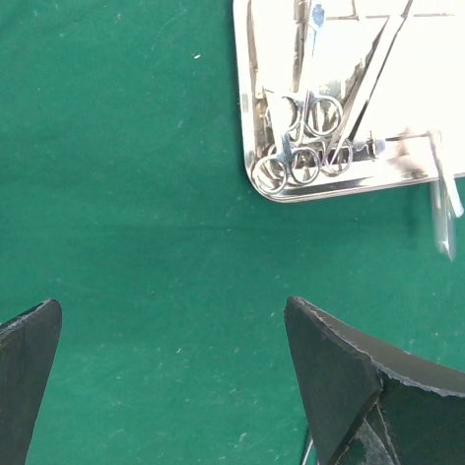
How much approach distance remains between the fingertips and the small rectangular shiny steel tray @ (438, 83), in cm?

21.8 centimeters

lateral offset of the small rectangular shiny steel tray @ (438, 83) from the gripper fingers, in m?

right: 0.208 meters

